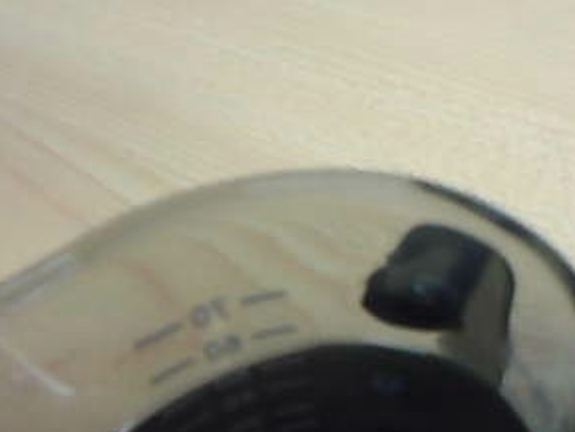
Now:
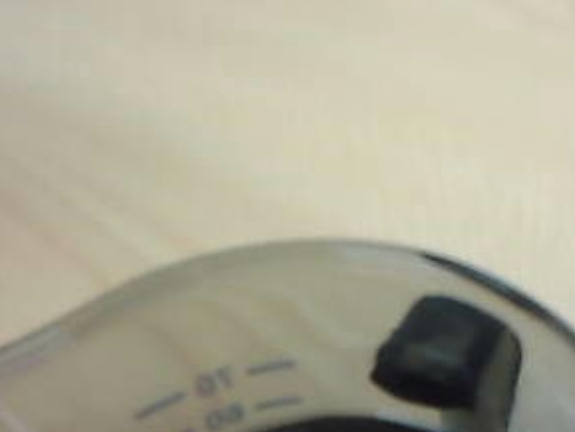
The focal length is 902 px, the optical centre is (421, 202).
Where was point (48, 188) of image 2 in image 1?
[28, 137]
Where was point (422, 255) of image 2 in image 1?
[405, 189]
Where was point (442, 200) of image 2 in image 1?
[426, 138]
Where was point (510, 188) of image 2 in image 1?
[495, 125]
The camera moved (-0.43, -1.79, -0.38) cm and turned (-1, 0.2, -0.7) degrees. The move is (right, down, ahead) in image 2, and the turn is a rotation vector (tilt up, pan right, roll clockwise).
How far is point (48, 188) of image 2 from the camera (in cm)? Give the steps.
Same point in image 1: (28, 137)
Lens distortion: small
Without the rotation = (28, 137) rotated by (1, -0.2, 0.7) degrees = (25, 116)
Shift in y = 116 - 188 = -72 px
Pixels from centre = 116 - 202 = -86 px
Depth = (focal length · move down - pixels from centre · move ahead) / shift = (902 · (-1.79) - (-86) · (-0.38)) / (-72) = (-1614.58 - 32.68) / (-72) = -1647.26 / (-72) = 22.9 cm
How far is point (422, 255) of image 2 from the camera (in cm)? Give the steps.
Same point in image 1: (405, 189)
Lens distortion: small
Without the rotation = (405, 189) rotated by (1, -0.2, 0.7) degrees = (402, 173)
Shift in y = 173 - 255 = -82 px
Pixels from centre = 173 - 202 = -29 px
Depth = (focal length · move down - pixels from centre · move ahead) / shift = (902 · (-1.79) - (-29) · (-0.38)) / (-82) = (-1614.58 - 11.02) / (-82) = -1625.6 / (-82) = 19.8 cm
